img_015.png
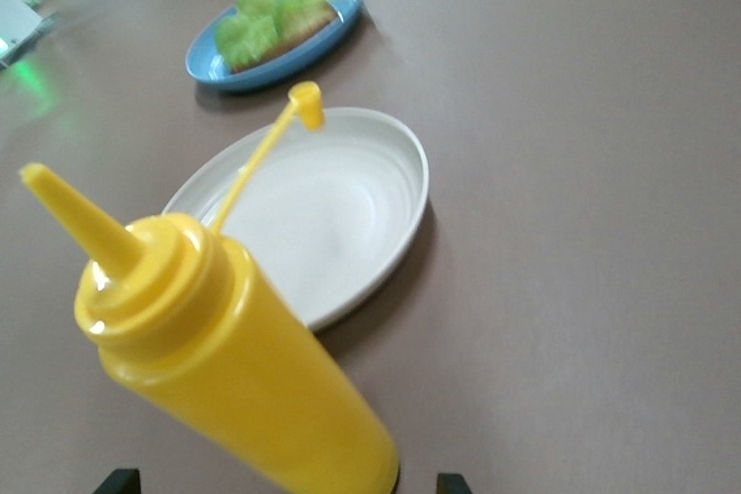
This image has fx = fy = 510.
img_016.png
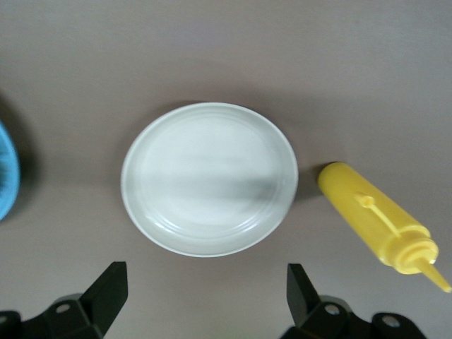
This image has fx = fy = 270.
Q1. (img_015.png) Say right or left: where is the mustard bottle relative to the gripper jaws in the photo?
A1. Left

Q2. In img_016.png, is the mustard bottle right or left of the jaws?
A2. Right

